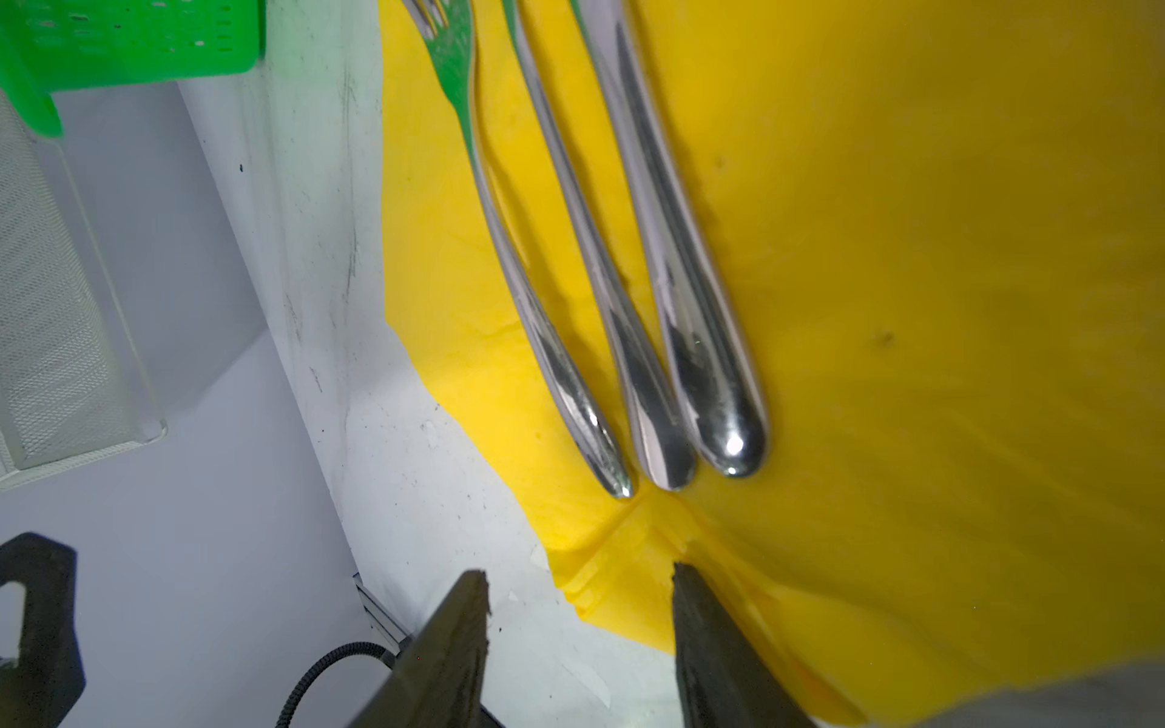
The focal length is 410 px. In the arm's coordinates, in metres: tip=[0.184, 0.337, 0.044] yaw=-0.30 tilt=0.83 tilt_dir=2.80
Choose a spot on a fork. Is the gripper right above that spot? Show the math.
Fork: at (592, 435)
Spot straight below the gripper: (630, 533)
Offset right in the image ~ -0.013 m
Offset up in the image ~ 0.022 m
Image right, in the arm's axes = (cos(yaw), sin(yaw)) = (cos(-0.30), sin(-0.30)) = (0.955, -0.296)
Image up, in the arm's axes = (-sin(yaw), cos(yaw)) = (0.296, 0.955)
Move = offset right * image right + offset up * image up = -0.013 * (0.955, -0.296) + 0.022 * (0.296, 0.955) = (-0.006, 0.025) m
Target = tip + move = (0.184, 0.337) + (-0.006, 0.025) = (0.178, 0.362) m
Length of the move = sqrt((-0.006)**2 + 0.025**2) = 0.026 m
Lined up (within 0.02 m)? 0.026 >= 0.02, so no
